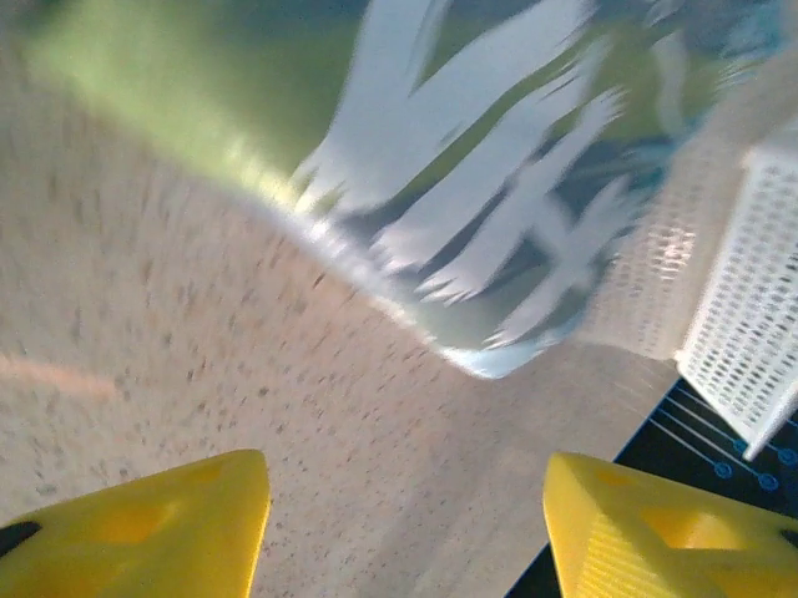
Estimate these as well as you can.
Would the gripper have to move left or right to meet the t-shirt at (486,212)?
right
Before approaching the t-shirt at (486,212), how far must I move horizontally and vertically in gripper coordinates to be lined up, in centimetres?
right 2.5 cm, up 2.7 cm
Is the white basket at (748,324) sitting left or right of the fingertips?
right
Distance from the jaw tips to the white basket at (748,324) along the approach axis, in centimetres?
30.0 cm
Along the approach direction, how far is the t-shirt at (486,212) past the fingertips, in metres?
0.083 m
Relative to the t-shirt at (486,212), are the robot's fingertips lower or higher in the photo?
lower
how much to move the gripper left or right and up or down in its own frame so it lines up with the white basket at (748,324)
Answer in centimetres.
right 29.7 cm, down 13.7 cm
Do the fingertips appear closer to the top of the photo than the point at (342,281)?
no
